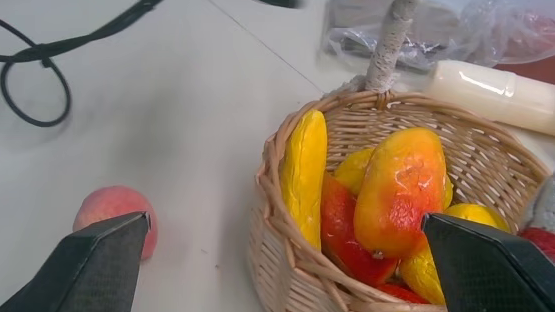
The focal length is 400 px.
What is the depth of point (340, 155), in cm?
32.6
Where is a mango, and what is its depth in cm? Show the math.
Position in the image: (403, 183)
Opposite edges: (364, 180), (442, 206)
Span in the image = sqrt((442 - 364)^2 + (206 - 180)^2) = 82 px
Physical span: about 4.9 cm
Depth = focal length * physical span / span in the image = 400 * 4.9 / 82 = 23.9 cm
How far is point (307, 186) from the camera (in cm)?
26.4
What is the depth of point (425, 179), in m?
0.24
